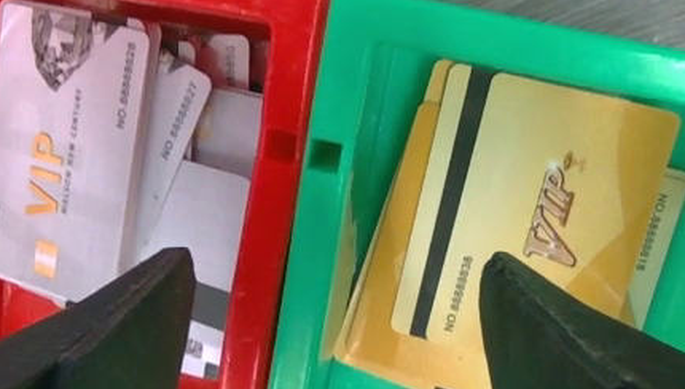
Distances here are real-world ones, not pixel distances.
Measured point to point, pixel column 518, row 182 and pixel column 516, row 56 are 2.8 inches apart.
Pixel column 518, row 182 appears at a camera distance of 7.8 inches.
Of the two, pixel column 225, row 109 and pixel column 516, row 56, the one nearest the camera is pixel column 516, row 56.
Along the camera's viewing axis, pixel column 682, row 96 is 5.1 inches out.
